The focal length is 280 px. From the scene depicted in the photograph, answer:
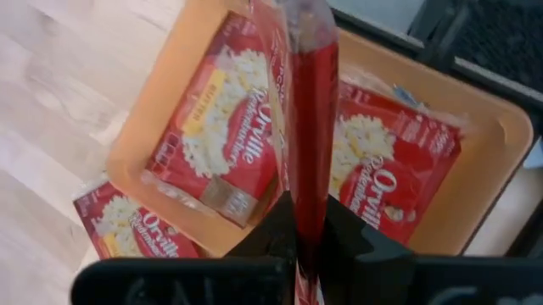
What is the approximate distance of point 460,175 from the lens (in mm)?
205

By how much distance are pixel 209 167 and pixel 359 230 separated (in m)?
0.179

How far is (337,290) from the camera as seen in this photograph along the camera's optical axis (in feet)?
0.223

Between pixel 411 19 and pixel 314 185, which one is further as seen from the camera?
pixel 411 19

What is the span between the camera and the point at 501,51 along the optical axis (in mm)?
200

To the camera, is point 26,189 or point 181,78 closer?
point 181,78

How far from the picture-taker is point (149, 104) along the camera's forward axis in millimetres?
218

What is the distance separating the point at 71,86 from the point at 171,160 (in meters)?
0.177

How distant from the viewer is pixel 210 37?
0.747ft

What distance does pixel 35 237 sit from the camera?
31.5 centimetres

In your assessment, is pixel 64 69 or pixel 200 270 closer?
pixel 200 270

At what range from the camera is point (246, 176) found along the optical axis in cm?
22.9

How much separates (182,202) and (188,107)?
3.18 inches

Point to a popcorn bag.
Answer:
(313, 127)

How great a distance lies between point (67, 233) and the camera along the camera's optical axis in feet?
1.001

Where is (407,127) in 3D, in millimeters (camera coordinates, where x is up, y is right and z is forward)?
(21, 105, 212)

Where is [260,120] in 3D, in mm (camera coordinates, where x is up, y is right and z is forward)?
(27, -9, 226)

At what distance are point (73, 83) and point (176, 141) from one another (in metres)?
0.173
